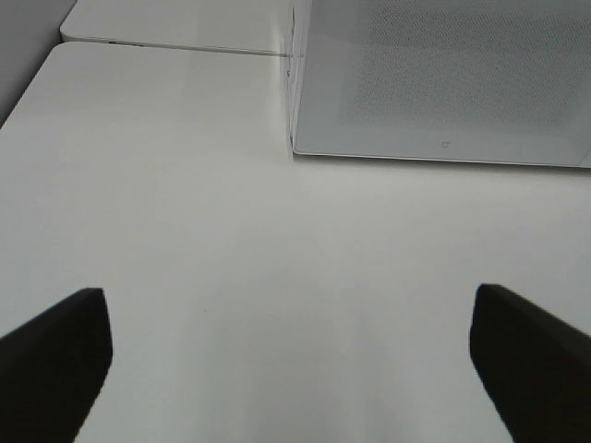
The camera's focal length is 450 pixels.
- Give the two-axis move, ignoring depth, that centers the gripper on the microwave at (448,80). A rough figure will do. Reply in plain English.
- 15 cm right and 3 cm up in the end effector's frame.
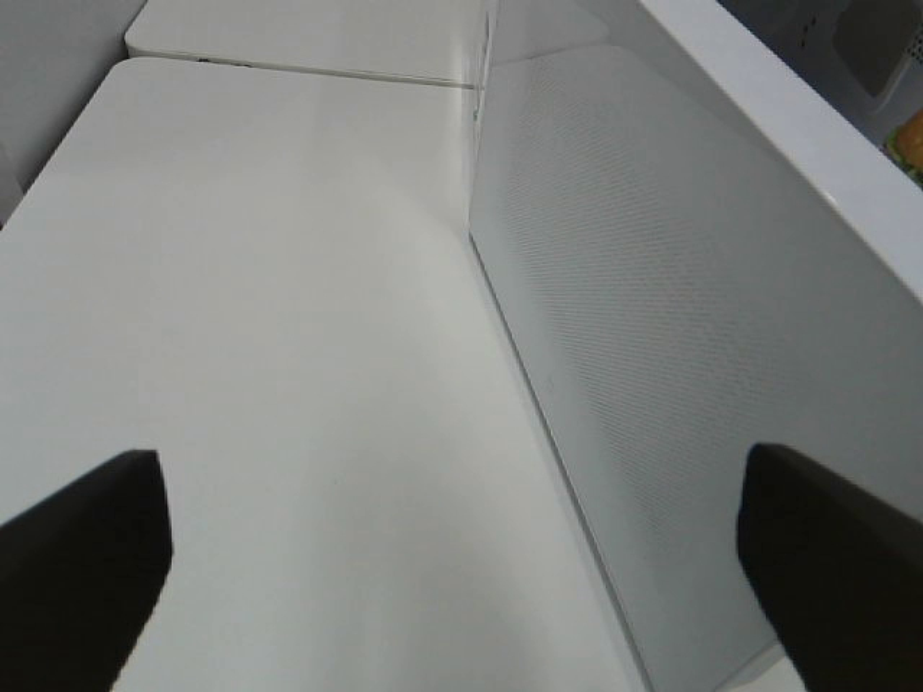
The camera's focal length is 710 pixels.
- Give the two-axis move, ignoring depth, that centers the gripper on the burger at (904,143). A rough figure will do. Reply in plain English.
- 27 cm right and 2 cm up in the end effector's frame.
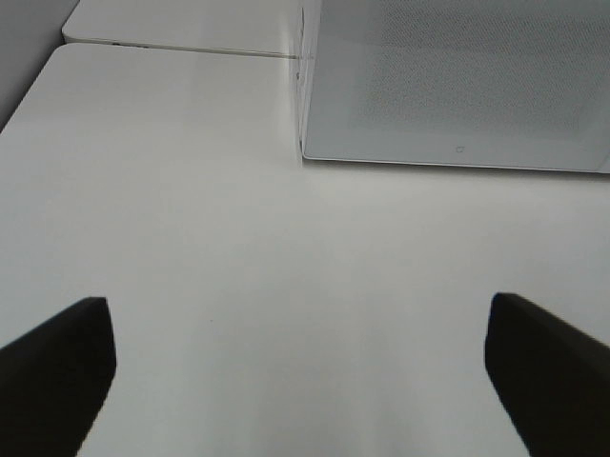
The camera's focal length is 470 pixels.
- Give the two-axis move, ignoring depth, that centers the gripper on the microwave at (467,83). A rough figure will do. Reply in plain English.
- 15 cm right and 3 cm up in the end effector's frame.
